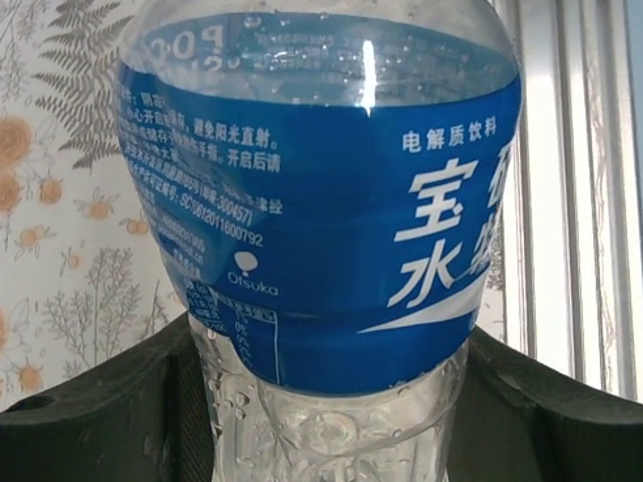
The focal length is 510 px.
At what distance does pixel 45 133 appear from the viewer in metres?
0.396

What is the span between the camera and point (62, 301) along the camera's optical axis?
37.6 centimetres

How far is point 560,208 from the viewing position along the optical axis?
1.125 feet

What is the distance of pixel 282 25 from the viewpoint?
63 millimetres

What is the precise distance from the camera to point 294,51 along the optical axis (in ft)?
0.199

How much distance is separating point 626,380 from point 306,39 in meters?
0.347

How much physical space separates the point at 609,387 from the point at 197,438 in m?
0.304

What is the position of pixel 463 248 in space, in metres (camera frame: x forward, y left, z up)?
(0.072, -0.020, -0.001)

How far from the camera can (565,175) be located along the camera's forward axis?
34.5cm

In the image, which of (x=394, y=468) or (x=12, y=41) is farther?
(x=12, y=41)

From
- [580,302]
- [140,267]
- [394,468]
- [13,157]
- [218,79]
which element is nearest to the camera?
[218,79]

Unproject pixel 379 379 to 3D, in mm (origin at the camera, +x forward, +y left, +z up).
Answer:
(78, -9, -21)

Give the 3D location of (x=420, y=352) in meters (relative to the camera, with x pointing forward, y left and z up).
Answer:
(0.078, -0.015, -0.017)

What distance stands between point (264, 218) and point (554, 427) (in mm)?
42

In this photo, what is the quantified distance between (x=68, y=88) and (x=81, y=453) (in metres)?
0.403

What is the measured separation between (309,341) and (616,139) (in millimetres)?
348

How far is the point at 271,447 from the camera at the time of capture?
97 mm

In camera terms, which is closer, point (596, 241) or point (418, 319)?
point (418, 319)

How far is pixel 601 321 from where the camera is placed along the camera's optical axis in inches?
12.99

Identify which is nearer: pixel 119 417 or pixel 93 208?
pixel 119 417

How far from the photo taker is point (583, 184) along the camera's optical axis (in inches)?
13.51

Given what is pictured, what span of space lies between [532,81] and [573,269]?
134mm

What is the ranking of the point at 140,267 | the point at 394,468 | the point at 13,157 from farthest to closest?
the point at 13,157, the point at 140,267, the point at 394,468
